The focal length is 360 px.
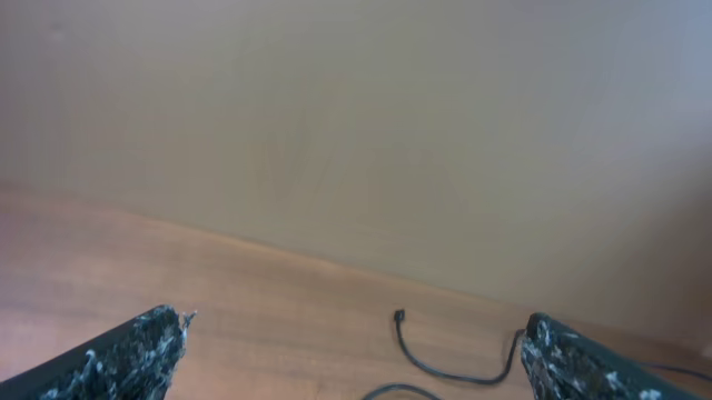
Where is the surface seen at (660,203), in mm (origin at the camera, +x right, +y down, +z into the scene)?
(599, 6, 704)

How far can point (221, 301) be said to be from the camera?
0.457m

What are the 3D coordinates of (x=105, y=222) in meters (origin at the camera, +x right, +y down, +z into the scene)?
(-0.374, 0.032, 0.531)

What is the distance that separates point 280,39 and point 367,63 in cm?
13.5

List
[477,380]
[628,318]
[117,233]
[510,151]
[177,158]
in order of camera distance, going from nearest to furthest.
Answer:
[477,380] → [117,233] → [177,158] → [510,151] → [628,318]

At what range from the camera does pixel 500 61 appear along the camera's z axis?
0.580 m

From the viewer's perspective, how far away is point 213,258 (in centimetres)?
54.3

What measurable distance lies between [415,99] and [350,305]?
34.2cm

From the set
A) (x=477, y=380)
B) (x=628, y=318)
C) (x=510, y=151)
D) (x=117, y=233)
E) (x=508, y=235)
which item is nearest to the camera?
(x=477, y=380)

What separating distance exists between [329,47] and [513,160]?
36.9 centimetres

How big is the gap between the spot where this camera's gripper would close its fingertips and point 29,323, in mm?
398

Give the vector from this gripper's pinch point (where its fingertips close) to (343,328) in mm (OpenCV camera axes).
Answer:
(-17, 139, 393)

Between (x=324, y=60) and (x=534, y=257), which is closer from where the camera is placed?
(x=324, y=60)

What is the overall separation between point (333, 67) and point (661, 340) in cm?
95.3

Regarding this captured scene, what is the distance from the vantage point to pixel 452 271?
701 millimetres

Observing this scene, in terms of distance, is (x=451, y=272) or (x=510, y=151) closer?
(x=510, y=151)

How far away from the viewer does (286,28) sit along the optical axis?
20.86 inches

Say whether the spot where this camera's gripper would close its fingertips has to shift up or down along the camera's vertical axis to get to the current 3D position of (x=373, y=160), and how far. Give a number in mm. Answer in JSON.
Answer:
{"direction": "up", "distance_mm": 102}

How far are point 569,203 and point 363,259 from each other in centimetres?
40.5

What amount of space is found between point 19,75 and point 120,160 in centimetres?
16.7

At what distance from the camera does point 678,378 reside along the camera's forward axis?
0.685 metres

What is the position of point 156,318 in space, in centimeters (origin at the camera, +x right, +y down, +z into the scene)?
(-4.7, 2.8, 8.5)

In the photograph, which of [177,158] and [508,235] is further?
[508,235]

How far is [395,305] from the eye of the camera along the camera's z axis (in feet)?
1.952

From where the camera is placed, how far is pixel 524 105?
60.7 cm

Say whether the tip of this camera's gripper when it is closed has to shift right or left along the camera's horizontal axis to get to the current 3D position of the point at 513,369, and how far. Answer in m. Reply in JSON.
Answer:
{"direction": "right", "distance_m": 0.233}

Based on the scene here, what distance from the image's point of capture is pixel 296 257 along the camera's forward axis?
0.633m
